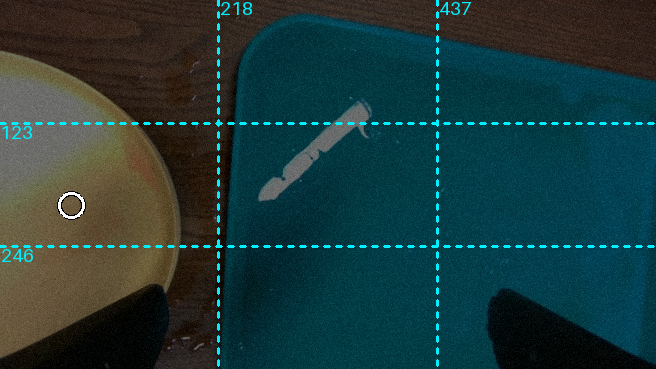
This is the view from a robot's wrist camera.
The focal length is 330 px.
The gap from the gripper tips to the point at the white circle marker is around 0.18 m.
